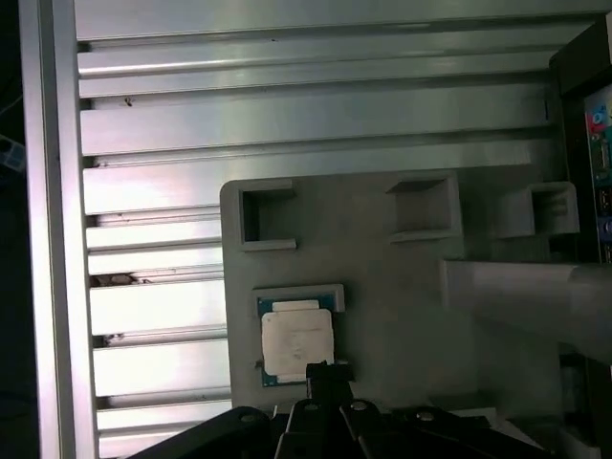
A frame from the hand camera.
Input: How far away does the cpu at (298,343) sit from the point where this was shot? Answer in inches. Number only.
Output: 9.0
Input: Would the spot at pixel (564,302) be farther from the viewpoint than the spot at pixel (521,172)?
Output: No
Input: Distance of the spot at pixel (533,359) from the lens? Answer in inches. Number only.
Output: 9.8
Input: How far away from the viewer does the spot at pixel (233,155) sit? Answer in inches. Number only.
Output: 10.1
